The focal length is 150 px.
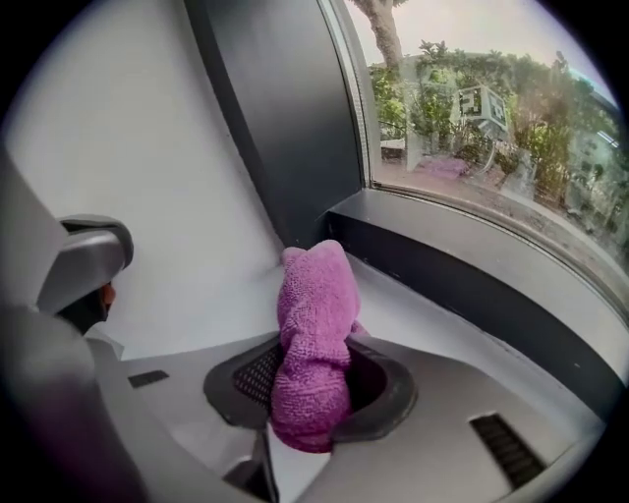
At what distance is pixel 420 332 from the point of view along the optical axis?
0.094m

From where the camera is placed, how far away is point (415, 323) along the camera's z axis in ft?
0.329

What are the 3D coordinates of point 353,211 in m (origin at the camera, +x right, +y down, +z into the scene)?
(0.037, -0.043, 0.137)

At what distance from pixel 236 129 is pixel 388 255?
163 mm

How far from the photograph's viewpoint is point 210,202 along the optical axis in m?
0.118

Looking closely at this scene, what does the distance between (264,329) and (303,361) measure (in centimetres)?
8.8

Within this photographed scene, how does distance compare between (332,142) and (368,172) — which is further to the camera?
(368,172)

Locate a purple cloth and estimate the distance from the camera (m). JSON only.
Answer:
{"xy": [312, 340], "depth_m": 0.064}

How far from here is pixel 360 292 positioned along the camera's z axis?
0.444 feet

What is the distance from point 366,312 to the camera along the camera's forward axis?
0.120m

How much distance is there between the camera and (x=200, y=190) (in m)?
0.107

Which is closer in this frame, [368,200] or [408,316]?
[408,316]

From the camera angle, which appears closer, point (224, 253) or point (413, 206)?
point (413, 206)

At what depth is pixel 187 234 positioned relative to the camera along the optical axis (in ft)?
0.374

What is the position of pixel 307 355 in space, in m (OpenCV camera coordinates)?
(-0.003, 0.045, 0.060)

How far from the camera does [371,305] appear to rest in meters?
0.124

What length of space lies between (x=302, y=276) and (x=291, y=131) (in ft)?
0.359

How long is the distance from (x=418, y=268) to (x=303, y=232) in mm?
107
